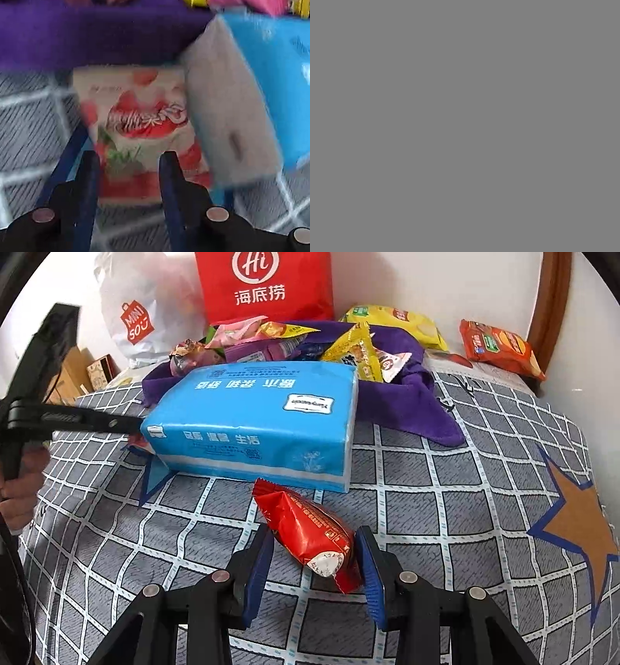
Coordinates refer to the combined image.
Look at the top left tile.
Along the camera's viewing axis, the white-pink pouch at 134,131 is 15.3 cm out.
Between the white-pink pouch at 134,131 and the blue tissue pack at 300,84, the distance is 9.1 cm.
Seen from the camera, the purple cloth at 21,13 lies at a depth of 11.7 cm.
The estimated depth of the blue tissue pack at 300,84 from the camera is 13.9 cm.
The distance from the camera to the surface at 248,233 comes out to 7.5 cm.
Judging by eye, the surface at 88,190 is 9.6 cm from the camera.
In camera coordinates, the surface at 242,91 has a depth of 13.7 cm.
